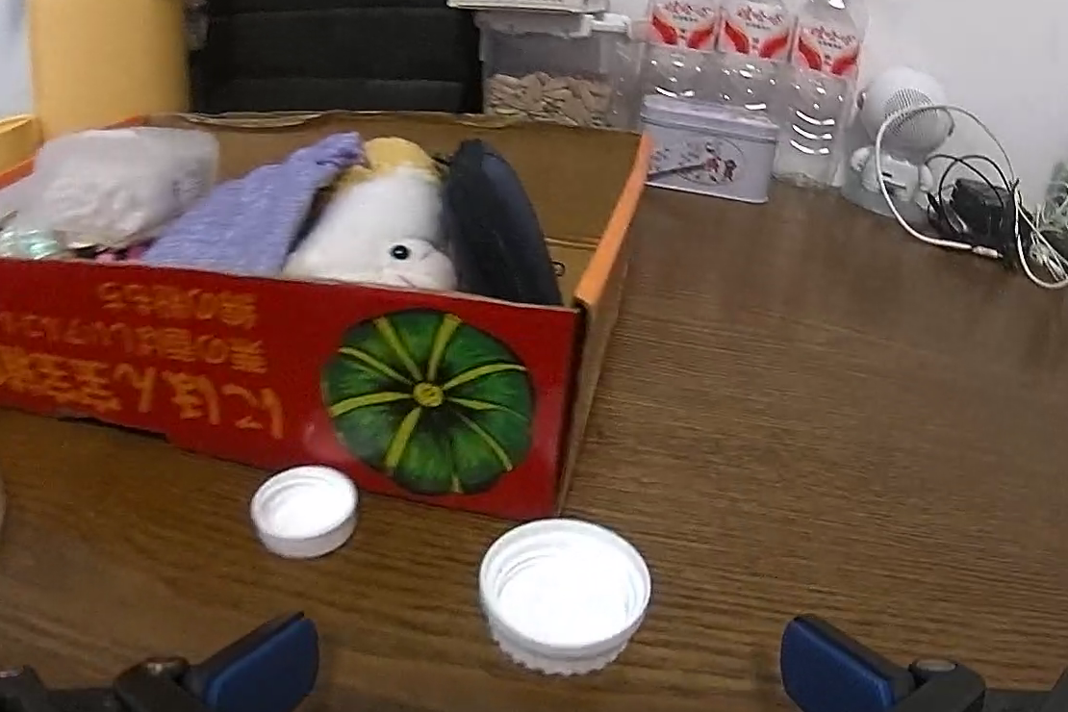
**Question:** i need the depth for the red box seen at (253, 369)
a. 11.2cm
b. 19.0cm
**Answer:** b.

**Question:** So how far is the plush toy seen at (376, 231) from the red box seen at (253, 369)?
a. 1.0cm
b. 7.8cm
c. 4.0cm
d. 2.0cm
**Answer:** b.

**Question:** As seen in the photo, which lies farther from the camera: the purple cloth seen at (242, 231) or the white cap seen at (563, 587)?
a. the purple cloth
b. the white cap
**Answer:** a.

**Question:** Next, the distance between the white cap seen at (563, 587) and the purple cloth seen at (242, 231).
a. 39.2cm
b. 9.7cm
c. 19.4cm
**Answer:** c.

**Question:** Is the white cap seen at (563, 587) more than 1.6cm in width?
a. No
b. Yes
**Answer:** b.

